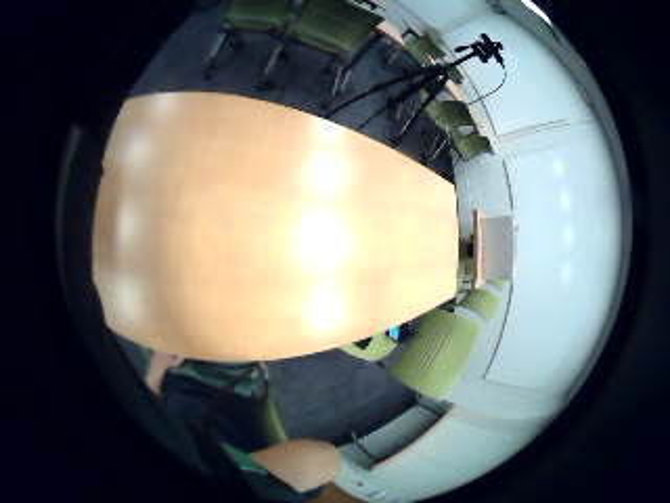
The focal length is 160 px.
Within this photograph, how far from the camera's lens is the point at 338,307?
281 mm

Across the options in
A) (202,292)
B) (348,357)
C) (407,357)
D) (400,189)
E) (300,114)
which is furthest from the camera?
(348,357)

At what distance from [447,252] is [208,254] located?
65.7 centimetres

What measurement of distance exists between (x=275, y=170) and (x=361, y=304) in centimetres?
29.3

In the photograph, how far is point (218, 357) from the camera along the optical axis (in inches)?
6.83

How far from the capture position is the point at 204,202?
17.4 cm

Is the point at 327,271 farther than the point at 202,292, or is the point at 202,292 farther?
the point at 327,271

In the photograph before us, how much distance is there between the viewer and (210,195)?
0.583ft

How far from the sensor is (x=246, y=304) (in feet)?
0.67

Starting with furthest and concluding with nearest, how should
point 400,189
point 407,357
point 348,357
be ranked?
point 348,357, point 407,357, point 400,189

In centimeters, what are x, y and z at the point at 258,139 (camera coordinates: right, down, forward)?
(-13.1, -16.5, 20.8)

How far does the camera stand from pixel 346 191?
0.29 meters

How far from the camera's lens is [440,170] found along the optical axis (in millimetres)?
1877

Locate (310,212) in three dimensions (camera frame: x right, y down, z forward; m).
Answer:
(-0.048, -0.048, 0.256)

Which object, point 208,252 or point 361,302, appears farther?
point 361,302

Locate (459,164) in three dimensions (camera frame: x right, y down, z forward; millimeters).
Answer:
(1939, -1259, 1999)

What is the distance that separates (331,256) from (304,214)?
0.09 m

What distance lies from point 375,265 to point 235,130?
35.9 centimetres

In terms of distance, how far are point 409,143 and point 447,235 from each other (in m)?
1.61

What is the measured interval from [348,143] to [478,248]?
939 mm

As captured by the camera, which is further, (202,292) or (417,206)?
(417,206)

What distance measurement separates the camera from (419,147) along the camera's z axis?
1665 mm

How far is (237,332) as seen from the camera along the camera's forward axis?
0.638 ft
